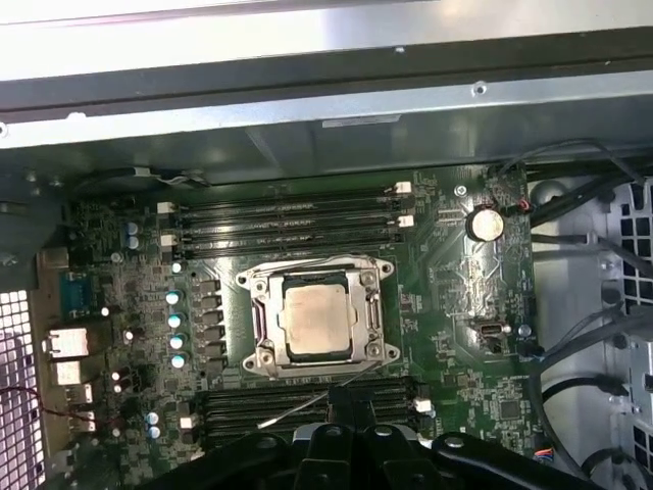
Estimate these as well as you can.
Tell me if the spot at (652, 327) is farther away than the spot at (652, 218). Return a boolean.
False
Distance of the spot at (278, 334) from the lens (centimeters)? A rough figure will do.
Around 26 cm
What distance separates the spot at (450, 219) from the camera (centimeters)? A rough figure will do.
Around 26 cm
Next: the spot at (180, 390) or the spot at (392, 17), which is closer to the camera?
The spot at (392, 17)
